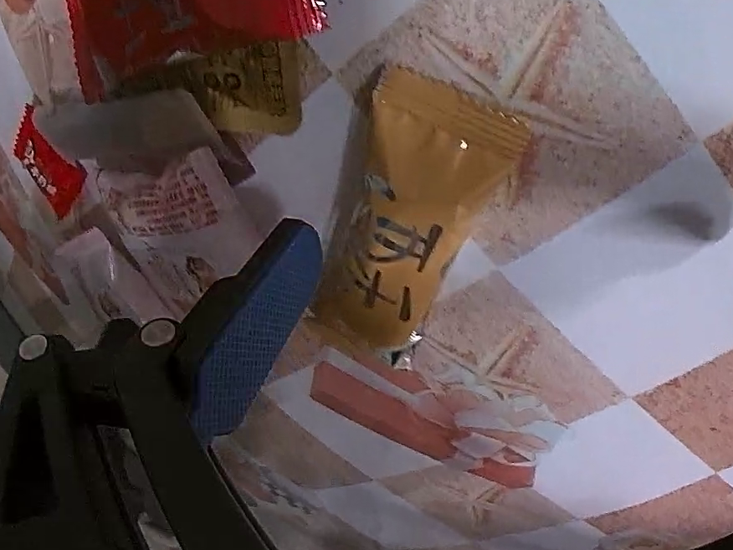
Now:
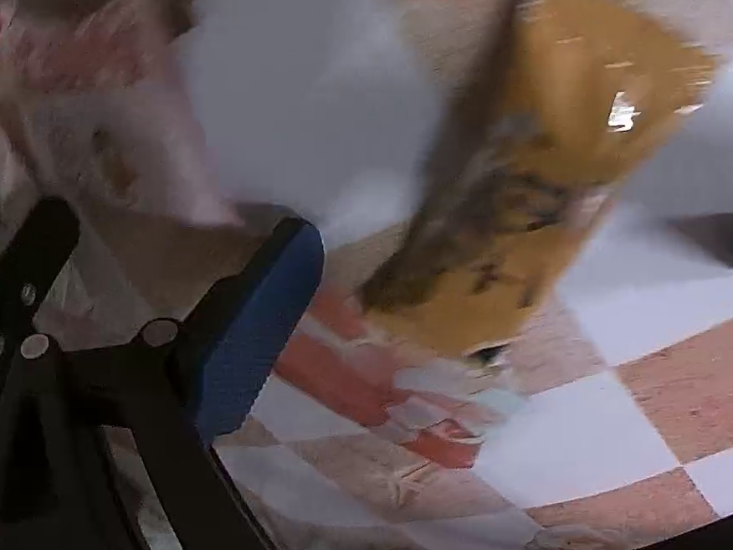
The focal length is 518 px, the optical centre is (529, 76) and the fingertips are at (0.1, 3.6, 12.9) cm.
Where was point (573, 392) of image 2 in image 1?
[603, 419]
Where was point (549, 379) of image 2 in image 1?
[581, 410]
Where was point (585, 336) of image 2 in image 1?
[601, 374]
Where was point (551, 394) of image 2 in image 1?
[586, 422]
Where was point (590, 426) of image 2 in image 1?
[624, 446]
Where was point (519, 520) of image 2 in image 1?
[582, 529]
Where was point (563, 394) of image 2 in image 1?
[595, 421]
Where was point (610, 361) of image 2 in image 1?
[628, 392]
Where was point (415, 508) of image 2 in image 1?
[492, 525]
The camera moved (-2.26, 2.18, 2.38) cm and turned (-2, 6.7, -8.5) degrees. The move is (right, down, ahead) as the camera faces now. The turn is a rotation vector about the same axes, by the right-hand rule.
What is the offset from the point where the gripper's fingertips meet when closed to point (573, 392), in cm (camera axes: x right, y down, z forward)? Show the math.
Same point in image 1: (603, 419)
Lens distortion: large, but it has little effect on this depth
With the camera's turn undone = (603, 419) rotated by (2, -6.7, 8.5) degrees = (493, 395)
Disparity in x = 493 - 573 = -80 px
Pixels from centre = 493 - 529 = -36 px
Depth = (focal length * move right - pixels from centre * move ahead) / disparity = (518 * (-2.26) - (-36) * 2.38) / (-80) = (-1170.68 - (-85.68)) / (-80) = -1085 / (-80) = 13.6 cm
Right of the camera ~ 1.3 cm
Down from the camera ~ 9.6 cm
From the fingertips = (right, down, depth) - fingertips = (1.3, 9.6, 13.6) - (0.1, 3.6, 12.9) = (1.2, 6.0, 0.7) cm
Between the fingers? no
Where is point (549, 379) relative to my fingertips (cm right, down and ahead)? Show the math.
Same point in image 1: (581, 410)
Lens distortion: large, but it has little effect on this depth
With the camera's turn undone = (581, 410) rotated by (2, -6.7, 8.5) degrees = (472, 385)
Disparity in x = 472 - 549 = -77 px
Pixels from centre = 472 - 529 = -57 px
Depth = (focal length * move right - pixels from centre * move ahead) / disparity = (518 * (-2.26) - (-57) * 2.38) / (-77) = (-1170.68 - (-135.66)) / (-77) = -1035.02 / (-77) = 13.4 cm
Right of the camera ~ 0.6 cm
Down from the camera ~ 9.0 cm
From the fingertips = (right, down, depth) - fingertips = (0.6, 9.0, 13.4) - (0.1, 3.6, 12.9) = (0.5, 5.4, 0.5) cm
Between the fingers? no
